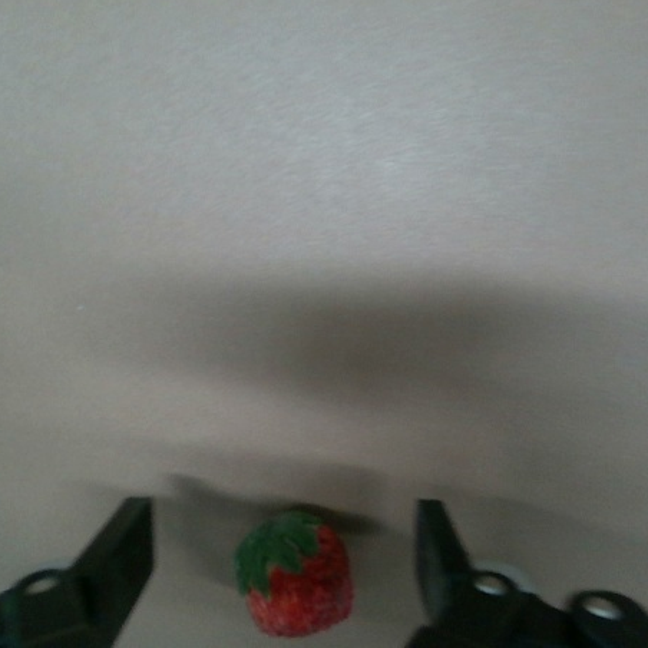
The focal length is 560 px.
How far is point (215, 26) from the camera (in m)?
0.15
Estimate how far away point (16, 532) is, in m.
0.18
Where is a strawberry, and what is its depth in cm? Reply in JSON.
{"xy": [293, 561], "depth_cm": 14.9}
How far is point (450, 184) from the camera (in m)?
0.15
